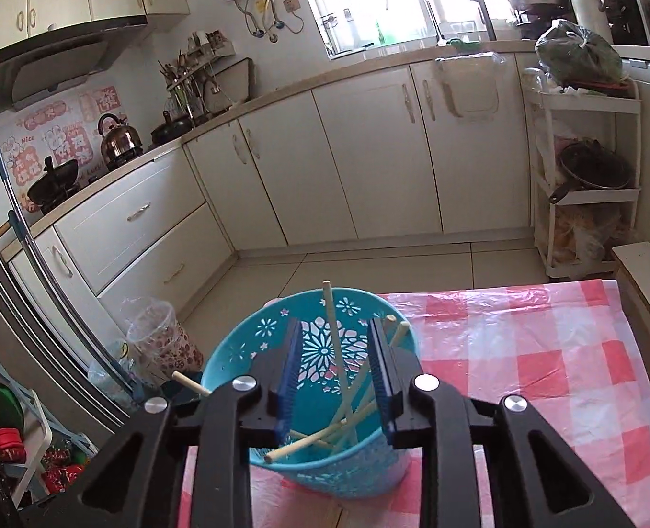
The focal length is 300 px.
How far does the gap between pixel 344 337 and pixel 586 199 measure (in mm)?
847

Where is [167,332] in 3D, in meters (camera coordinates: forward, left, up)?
(0.891, 0.540, -0.237)

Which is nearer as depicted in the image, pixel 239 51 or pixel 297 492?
pixel 297 492

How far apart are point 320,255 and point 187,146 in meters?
0.883

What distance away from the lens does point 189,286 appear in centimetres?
134.2

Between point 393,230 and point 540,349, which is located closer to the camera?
point 540,349

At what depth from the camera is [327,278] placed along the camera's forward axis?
126.0cm

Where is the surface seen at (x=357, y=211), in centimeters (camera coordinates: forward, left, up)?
(120.4, -13.2, 21.8)

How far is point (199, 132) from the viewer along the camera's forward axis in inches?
47.91

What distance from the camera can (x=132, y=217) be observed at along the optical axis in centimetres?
105.3

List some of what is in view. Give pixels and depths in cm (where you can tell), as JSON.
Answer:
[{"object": "white shelf rack", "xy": [586, 185]}, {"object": "basket", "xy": [369, 476], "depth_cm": 14.3}]

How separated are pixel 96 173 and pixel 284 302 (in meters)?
1.758

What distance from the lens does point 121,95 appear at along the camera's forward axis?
133.1 centimetres

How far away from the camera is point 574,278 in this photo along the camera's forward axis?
71.4 cm

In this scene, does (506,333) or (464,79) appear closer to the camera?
(506,333)

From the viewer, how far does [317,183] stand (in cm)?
118.7

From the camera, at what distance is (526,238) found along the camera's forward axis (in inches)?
38.78

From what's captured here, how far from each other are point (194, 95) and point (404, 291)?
1.665 meters
